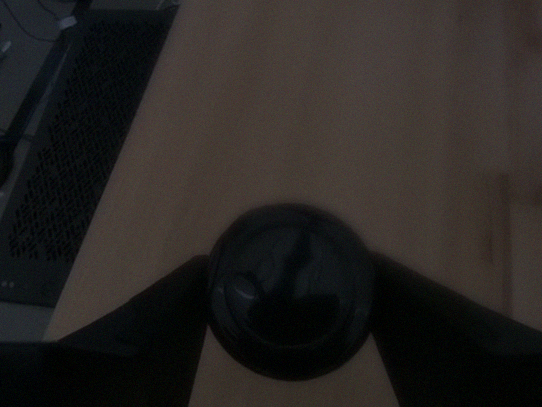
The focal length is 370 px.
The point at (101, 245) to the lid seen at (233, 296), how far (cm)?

14.8cm

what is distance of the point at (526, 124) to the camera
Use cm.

39.8cm

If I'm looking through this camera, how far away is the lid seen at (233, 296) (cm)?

8.7cm

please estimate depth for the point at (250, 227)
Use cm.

9.2cm

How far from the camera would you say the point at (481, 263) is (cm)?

34.1cm

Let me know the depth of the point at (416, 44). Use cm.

25.3cm

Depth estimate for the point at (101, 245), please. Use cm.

20.5cm

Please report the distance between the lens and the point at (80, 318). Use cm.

18.9cm

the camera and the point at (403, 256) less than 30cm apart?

yes

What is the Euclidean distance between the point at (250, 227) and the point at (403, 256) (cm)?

13.1cm

